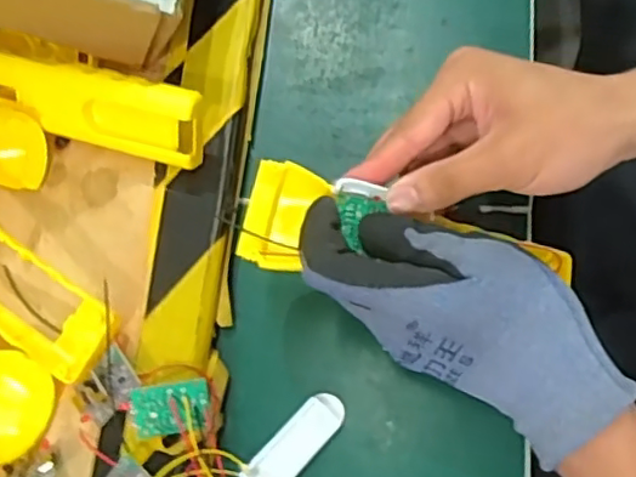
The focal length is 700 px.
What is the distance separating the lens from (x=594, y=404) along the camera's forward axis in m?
0.283

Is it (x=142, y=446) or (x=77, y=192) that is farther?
(x=77, y=192)

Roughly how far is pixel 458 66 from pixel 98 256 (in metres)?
0.214

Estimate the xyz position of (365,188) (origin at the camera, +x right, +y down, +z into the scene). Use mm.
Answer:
(23, -23, 331)

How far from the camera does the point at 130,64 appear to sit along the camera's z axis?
416 millimetres

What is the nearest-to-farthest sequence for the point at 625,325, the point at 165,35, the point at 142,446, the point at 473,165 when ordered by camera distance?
the point at 473,165
the point at 142,446
the point at 165,35
the point at 625,325

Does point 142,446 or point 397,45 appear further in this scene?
point 397,45

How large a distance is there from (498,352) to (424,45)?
20.6 centimetres

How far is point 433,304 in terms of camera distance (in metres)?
0.290

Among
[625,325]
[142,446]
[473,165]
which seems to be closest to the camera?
[473,165]

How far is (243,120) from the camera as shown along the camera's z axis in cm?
40.6

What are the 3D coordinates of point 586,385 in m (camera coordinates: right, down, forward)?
(0.112, 0.061, 0.284)

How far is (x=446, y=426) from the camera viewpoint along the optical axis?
0.347 meters

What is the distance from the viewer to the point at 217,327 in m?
0.375

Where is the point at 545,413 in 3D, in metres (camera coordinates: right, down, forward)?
(0.097, 0.075, 0.292)

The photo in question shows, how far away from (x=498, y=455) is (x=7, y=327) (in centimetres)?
25.4

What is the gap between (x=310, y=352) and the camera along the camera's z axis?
1.210 feet

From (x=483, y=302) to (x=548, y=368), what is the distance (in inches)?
1.55

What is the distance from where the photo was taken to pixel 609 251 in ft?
1.673

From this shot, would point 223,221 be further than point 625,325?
No

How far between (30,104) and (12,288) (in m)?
0.101

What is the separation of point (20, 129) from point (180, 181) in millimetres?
91

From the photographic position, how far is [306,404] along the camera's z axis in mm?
352
